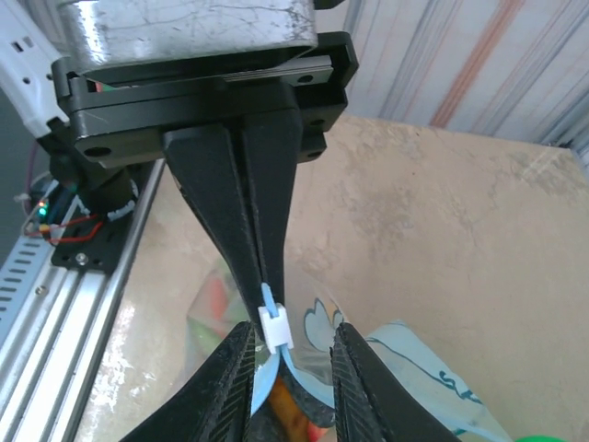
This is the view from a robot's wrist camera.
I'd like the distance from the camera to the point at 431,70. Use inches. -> 24.9 inches
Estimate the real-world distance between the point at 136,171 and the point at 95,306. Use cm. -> 18.8 centimeters
